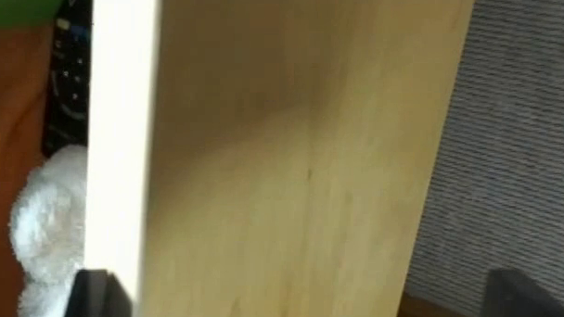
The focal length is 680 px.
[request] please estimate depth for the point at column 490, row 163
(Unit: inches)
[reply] That's 34.2 in.
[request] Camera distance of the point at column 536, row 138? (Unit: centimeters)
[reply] 83.9 cm.
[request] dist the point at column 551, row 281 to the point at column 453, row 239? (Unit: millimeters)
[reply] Roughly 119 mm.
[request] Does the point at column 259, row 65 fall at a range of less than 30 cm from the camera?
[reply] yes
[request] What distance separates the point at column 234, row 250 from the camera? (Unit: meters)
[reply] About 0.165 m from the camera.
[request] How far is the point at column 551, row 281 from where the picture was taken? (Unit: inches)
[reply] Roughly 34.0 in from the viewpoint.
